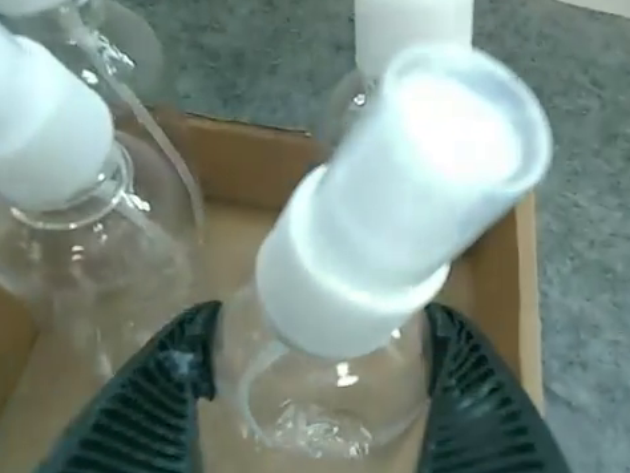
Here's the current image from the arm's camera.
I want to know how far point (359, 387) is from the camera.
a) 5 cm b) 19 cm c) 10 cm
c

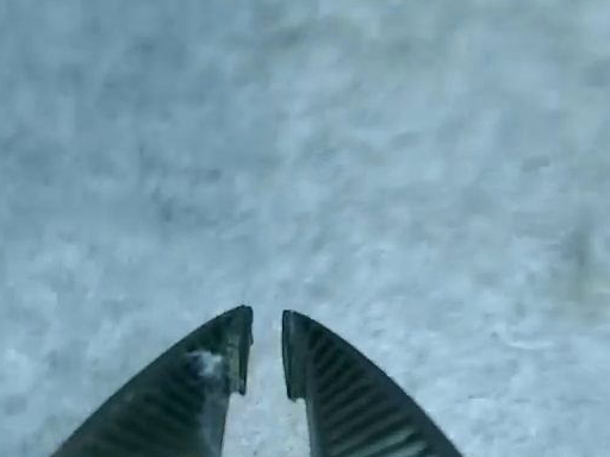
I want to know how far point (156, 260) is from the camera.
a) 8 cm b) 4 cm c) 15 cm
c

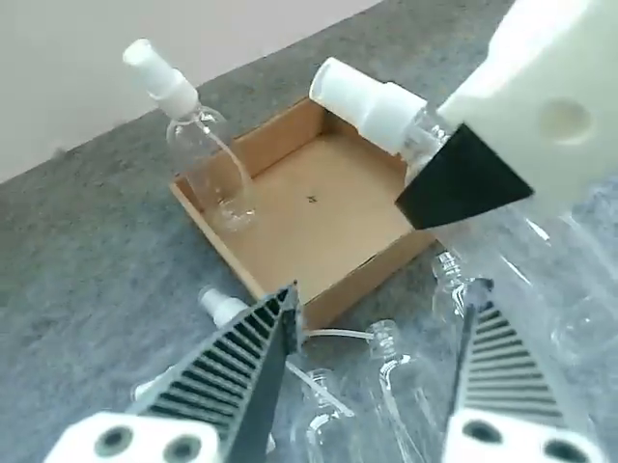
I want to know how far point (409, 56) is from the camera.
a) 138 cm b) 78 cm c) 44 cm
c

